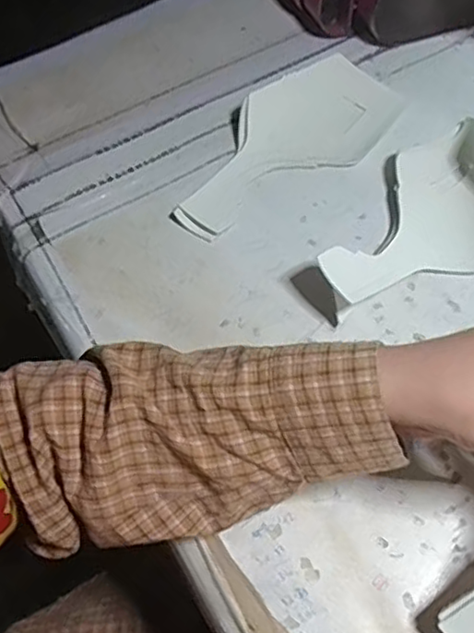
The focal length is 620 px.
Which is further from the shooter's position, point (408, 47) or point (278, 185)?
point (408, 47)

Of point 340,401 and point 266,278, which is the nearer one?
point 340,401

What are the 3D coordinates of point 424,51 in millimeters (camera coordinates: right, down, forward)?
(156, -221, 522)

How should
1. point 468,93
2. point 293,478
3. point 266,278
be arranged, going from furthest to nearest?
1. point 468,93
2. point 266,278
3. point 293,478

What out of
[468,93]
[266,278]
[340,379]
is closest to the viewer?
[340,379]

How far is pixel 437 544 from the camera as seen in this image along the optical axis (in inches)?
12.79

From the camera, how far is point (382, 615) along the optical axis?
1.012 ft

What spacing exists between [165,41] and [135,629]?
49.0 cm

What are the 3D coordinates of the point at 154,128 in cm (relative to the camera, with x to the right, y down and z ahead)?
(-6.4, -14.6, 48.7)

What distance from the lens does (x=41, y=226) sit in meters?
0.44

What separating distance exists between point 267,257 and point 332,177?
85 millimetres

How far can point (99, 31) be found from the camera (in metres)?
0.55

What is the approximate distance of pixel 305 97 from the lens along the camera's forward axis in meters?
0.48

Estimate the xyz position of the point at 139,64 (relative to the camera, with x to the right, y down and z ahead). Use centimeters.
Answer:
(-8.2, -21.1, 52.6)

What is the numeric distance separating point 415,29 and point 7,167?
1.138 ft

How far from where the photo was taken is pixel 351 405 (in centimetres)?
25.1

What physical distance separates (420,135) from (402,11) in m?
0.11

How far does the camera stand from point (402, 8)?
494 millimetres

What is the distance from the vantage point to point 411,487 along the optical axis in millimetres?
340

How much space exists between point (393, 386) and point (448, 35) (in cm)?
40.7

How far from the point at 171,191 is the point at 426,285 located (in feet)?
0.63

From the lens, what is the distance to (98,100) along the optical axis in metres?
0.51

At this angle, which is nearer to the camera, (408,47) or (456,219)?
(456,219)
